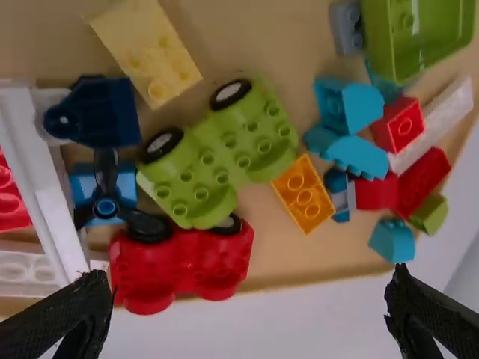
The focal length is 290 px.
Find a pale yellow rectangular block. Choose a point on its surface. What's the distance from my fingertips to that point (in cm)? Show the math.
Where the fingertips would meet: at (247, 288), depth: about 9.5 cm
Pale yellow rectangular block: at (146, 51), depth: about 14.0 cm
Ahead = object depth - fingertip depth = 14.0 - 9.5 = 4.5 cm
Right of the fingertips: about -4.9 cm
Down from the fingertips: about -9.8 cm
Total distance = sqrt(ahead^2 + right^2 + down^2) = sqrt(4.5^2 + (-4.9)^2 + (-9.8)^2) = 11.8 cm
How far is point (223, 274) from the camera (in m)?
0.211
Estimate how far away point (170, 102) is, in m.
0.174
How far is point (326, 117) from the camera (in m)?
0.211
